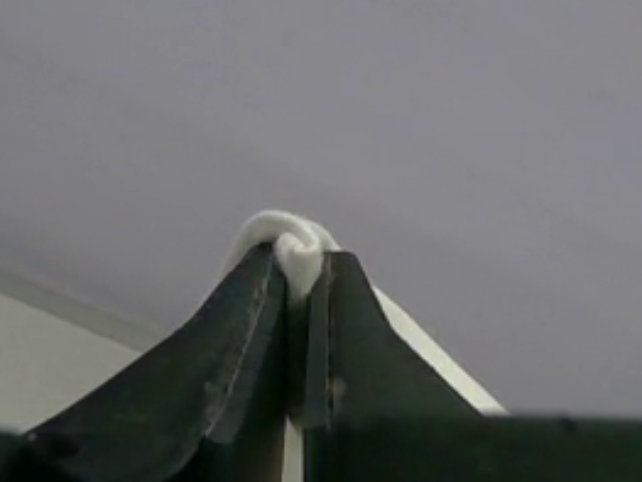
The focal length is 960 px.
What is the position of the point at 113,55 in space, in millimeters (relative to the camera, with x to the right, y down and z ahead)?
(-144, -130, 659)

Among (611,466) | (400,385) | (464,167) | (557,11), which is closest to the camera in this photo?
(611,466)

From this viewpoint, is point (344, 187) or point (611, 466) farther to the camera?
point (344, 187)

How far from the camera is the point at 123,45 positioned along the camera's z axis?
2.137 ft

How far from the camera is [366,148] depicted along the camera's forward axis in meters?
0.700

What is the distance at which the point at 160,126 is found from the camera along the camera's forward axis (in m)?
0.701

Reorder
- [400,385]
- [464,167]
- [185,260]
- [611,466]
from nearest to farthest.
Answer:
1. [611,466]
2. [400,385]
3. [464,167]
4. [185,260]

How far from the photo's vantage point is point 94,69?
669 mm

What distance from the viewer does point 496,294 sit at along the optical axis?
0.801 metres

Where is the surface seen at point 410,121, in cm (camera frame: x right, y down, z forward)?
(6.4, -8.6, 68.0)

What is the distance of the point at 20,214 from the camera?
2.541 feet

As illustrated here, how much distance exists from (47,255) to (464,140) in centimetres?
36.2

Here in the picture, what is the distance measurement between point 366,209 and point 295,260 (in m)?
0.607

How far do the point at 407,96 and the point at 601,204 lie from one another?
17.8 centimetres

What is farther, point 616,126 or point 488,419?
point 616,126

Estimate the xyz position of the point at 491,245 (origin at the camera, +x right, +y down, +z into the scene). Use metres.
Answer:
(0.135, 0.003, 0.761)

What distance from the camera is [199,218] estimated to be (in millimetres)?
764

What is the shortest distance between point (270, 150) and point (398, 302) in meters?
0.190

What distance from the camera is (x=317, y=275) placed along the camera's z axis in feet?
0.427

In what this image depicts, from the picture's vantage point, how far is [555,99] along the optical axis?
25.79 inches

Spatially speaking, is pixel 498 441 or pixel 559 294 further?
pixel 559 294

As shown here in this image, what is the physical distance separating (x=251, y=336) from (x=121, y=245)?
0.702 meters

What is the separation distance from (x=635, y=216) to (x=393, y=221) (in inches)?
7.28
